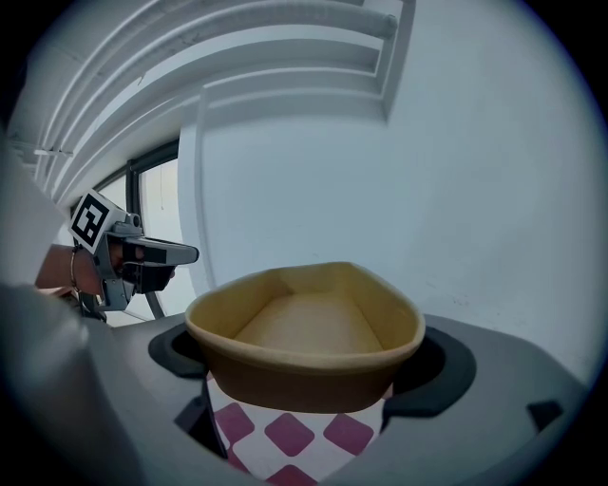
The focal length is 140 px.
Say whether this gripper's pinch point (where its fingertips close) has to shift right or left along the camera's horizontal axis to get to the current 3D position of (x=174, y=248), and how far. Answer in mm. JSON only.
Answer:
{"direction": "left", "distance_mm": 174}

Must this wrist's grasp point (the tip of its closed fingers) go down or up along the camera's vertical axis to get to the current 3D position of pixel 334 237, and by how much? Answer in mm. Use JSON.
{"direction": "up", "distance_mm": 61}

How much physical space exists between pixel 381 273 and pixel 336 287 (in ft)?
2.057

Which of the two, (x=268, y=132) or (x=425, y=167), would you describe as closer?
(x=425, y=167)

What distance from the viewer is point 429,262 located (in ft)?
1.347

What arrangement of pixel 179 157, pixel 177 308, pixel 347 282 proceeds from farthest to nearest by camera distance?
1. pixel 177 308
2. pixel 179 157
3. pixel 347 282

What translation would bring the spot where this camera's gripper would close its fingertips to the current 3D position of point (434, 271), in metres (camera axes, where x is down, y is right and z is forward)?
(0.059, 0.459, 0.280)

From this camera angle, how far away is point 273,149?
0.568m

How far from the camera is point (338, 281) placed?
186mm

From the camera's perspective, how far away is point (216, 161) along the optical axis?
56.5cm

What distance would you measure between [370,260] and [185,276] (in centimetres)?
129.4

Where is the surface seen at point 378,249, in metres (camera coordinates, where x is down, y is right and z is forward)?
(0.047, 0.371, 0.661)

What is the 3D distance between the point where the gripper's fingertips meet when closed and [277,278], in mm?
90

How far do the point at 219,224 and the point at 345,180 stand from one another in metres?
0.611

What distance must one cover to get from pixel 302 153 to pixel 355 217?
1.231ft

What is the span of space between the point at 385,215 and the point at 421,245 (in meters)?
0.229

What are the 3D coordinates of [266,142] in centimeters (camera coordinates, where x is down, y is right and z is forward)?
(-43.3, -16.5, 56.1)

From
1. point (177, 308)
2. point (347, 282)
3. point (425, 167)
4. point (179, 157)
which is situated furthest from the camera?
point (177, 308)

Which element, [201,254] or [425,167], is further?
[201,254]

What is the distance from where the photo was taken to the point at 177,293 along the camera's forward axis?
3.128 ft

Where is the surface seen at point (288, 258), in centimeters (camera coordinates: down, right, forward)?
(8.9, -7.0, 65.9)

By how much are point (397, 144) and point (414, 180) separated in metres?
0.208

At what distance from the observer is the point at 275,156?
0.574 meters

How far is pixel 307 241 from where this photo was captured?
0.647 meters

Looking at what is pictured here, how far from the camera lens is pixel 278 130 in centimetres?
55.2

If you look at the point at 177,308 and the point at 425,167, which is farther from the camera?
the point at 177,308

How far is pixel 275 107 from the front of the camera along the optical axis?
1.733 ft
